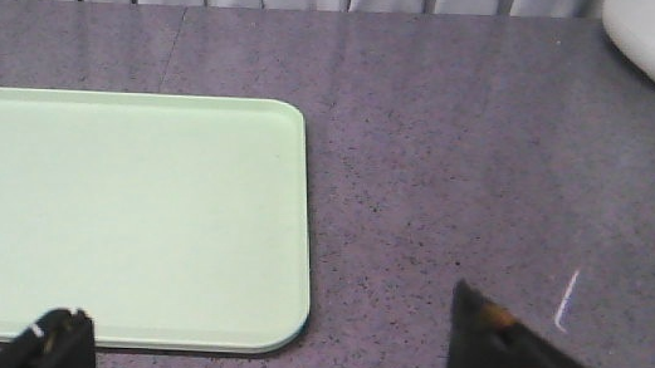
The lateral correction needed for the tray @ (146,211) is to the left.
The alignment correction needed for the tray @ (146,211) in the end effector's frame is 3.3 inches to the left and 4.2 inches down.
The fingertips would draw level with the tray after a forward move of 12.1 inches.
